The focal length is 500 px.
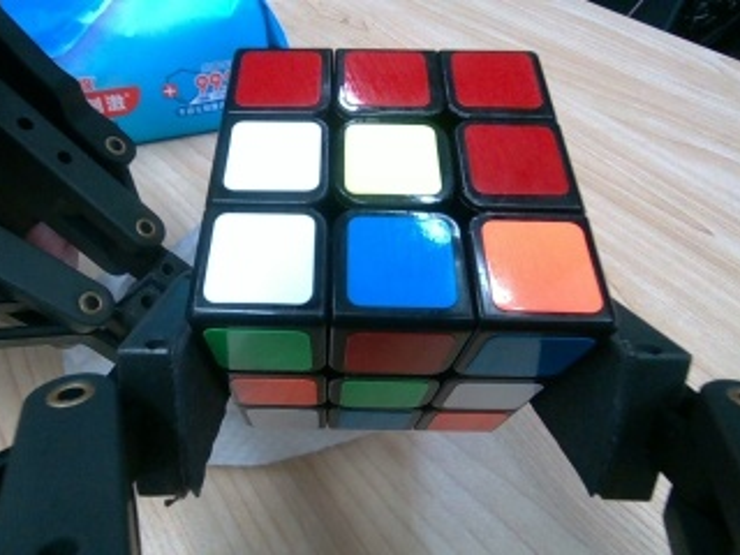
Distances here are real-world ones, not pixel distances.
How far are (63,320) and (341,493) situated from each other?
0.287 feet

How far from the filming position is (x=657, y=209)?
0.243 m

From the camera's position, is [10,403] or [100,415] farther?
[10,403]

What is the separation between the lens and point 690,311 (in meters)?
0.201

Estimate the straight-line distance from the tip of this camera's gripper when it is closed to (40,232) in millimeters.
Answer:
85

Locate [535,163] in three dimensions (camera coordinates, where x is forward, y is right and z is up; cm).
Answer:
(7.1, 2.3, 1.6)

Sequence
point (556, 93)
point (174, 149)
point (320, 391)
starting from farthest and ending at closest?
1. point (556, 93)
2. point (174, 149)
3. point (320, 391)

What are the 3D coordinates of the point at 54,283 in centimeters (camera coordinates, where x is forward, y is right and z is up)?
(9.4, -6.2, -0.1)

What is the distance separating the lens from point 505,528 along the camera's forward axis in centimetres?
14.0

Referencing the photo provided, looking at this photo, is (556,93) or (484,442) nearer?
(484,442)

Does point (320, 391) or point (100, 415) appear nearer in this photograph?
point (100, 415)

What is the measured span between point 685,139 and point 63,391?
1.056 feet

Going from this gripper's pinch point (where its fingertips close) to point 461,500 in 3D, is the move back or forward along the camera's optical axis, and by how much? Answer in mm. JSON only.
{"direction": "forward", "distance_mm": 31}

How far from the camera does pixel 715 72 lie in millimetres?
349

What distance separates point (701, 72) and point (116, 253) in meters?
0.383

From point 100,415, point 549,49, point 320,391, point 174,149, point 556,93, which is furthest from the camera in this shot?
point 549,49

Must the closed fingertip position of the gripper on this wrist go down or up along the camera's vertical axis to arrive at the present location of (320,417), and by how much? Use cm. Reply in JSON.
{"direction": "down", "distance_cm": 1.8}

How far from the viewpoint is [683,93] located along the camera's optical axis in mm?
325

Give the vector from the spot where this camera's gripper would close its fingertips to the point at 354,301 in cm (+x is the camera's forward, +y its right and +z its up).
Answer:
(-5.4, -0.1, 0.4)

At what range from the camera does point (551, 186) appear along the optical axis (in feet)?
0.228

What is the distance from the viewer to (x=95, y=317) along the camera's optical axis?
97mm

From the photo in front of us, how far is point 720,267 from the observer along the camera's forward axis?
22.0 centimetres

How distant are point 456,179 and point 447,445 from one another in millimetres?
107

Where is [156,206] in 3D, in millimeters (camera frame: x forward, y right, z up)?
(213, -94, 31)

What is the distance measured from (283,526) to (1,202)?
11.0cm

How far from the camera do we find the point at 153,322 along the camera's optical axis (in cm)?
6.4

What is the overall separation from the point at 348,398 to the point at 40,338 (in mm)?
67
